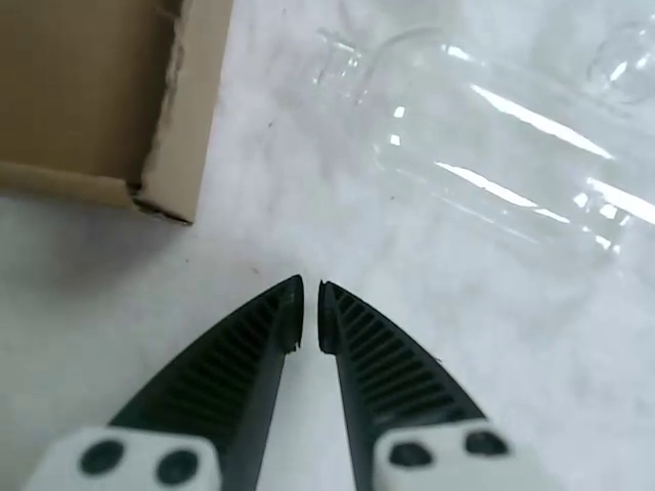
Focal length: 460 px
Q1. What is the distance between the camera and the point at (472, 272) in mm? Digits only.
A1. 169

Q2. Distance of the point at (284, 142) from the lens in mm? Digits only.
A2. 169

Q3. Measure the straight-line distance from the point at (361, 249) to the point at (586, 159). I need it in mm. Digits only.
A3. 91

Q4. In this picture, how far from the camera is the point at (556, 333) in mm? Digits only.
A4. 170

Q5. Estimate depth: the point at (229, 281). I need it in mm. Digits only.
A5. 164

